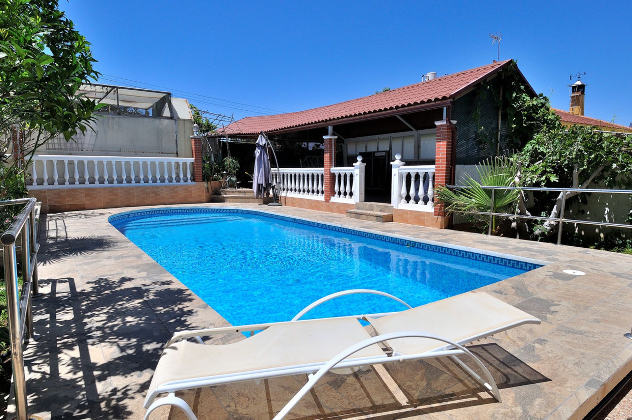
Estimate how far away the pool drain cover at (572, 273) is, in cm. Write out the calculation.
Endpoints: (563, 271), (585, 273)
Physical size: about 31.3 cm
Size in the image = sqrt((585 - 563)^2 + (273 - 271)^2) = 22 px
Focal length: about 340 px
Depth = focal length * physical size / size in the image = 340 * 31.3 / 22 = 483.7 cm
